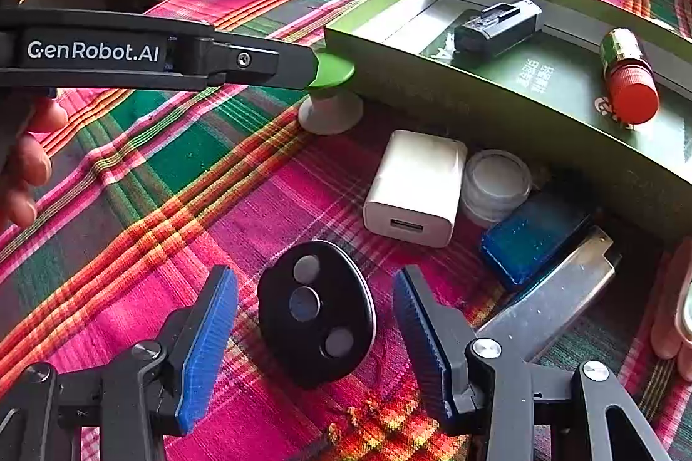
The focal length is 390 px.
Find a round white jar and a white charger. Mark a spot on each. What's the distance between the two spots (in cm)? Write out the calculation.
Round white jar: at (496, 184), depth ≈ 13.2 cm
White charger: at (415, 187), depth ≈ 13.4 cm
Difference across the image ≈ 3.2 cm
Depth difference = 13.4 − 13.2 = 0.2 cm
Total distance = √(difference across the image² + depth difference²) = √(3.2² + 0.2²) = 3.2 cm
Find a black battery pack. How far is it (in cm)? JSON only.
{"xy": [500, 27], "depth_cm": 19.1}
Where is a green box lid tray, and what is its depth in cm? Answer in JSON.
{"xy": [503, 109], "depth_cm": 14.1}
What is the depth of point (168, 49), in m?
0.09
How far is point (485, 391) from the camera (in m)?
0.06
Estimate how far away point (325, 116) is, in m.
0.19
